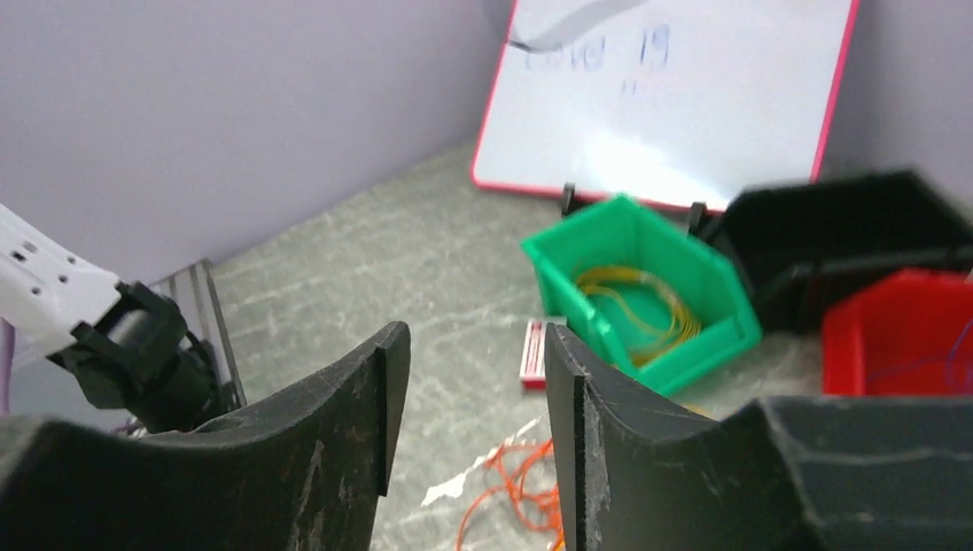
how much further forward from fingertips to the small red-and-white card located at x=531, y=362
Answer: 14.4 centimeters.
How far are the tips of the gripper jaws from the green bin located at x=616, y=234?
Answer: 37.9 centimeters.
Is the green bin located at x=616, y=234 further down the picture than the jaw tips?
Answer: No.
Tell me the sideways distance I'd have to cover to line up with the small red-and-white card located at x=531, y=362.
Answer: 3.7 centimeters to the right.
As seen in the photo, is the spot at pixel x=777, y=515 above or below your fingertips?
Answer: Below.
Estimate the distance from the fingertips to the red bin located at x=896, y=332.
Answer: 38.6 centimeters.
